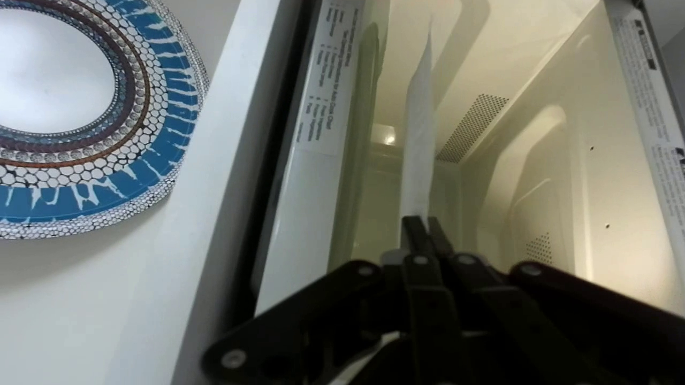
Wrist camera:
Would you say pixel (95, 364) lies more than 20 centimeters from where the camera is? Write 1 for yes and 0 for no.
1
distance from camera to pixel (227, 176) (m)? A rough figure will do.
I'd say 0.15 meters.
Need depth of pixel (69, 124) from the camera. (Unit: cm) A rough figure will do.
49 centimeters, roughly.
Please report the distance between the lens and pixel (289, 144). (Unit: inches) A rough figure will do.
Somewhere near 9 inches.
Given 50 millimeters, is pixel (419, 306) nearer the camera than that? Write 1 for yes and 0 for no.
0
